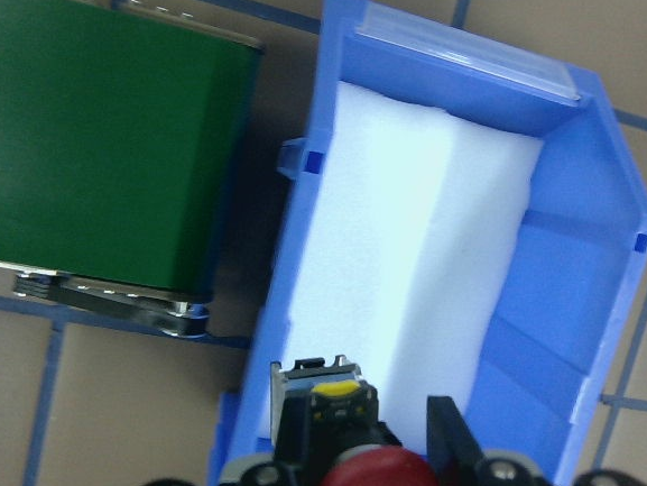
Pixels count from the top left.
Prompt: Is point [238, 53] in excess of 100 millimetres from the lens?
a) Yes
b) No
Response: a)

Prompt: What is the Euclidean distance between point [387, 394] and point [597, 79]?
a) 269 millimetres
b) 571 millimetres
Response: a)

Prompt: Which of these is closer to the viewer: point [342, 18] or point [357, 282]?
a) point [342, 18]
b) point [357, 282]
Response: a)

